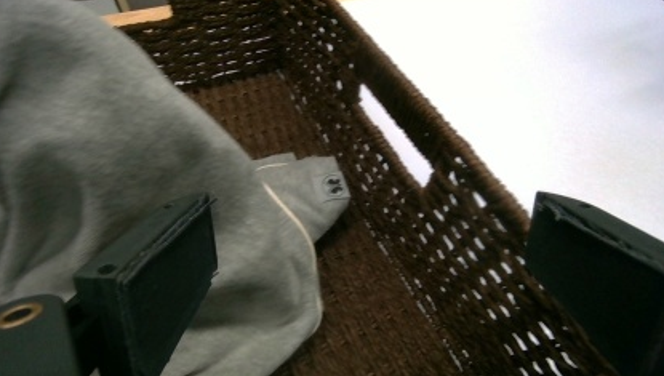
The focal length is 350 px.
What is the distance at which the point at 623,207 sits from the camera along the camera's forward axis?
0.973 ft

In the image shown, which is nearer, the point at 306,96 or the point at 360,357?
the point at 360,357

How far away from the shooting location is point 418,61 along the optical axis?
1.271ft

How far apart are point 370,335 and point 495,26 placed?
1.387 feet

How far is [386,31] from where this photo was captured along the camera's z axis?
1.360 feet

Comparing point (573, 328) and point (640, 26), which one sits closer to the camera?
point (573, 328)

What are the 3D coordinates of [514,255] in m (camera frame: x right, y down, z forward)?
(0.075, 0.028, 0.142)

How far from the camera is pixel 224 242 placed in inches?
5.91

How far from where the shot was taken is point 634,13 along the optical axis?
0.496 meters

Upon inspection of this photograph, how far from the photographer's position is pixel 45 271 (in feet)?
0.455

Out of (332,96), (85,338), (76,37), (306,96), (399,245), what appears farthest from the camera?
(306,96)

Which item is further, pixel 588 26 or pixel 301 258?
pixel 588 26

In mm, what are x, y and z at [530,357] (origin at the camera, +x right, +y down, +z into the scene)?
(90, 77, 155)

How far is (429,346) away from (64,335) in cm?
20.5

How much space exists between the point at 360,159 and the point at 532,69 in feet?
0.946

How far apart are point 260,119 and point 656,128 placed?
1.339 ft

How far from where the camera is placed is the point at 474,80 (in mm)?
377

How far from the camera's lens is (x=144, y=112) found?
0.123 meters

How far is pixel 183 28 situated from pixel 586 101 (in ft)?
1.354

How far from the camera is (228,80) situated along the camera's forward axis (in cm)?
32.9

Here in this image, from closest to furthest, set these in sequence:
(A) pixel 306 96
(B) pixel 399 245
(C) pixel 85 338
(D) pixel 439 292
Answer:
(C) pixel 85 338, (D) pixel 439 292, (B) pixel 399 245, (A) pixel 306 96

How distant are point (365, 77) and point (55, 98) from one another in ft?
0.474

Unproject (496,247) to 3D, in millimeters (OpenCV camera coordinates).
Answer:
(71, 26, 149)
